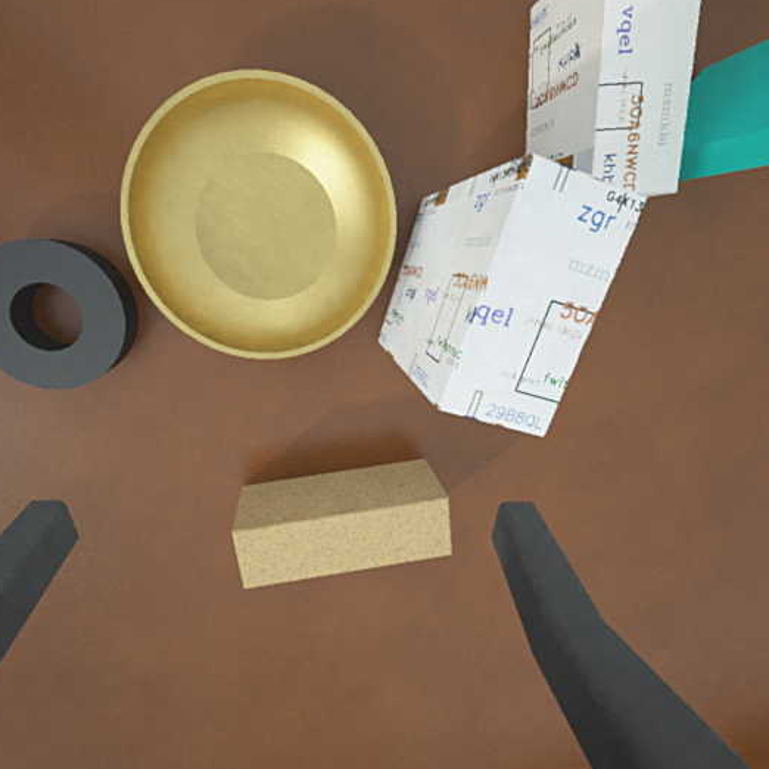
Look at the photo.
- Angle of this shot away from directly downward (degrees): 19 deg
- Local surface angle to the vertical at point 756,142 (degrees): 0 deg
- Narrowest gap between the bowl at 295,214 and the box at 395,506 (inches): 3.1in
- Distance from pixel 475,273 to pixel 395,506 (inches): 5.1in
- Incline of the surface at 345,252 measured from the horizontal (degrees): 32 deg
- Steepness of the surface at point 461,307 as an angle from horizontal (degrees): 90 deg
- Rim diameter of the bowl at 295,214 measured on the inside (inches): 4.4in
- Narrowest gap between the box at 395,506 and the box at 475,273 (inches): 2.4in
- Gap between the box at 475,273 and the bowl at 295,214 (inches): 0.5in
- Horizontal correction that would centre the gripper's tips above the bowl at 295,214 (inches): 2.2in
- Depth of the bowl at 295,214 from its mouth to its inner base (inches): 1.1in
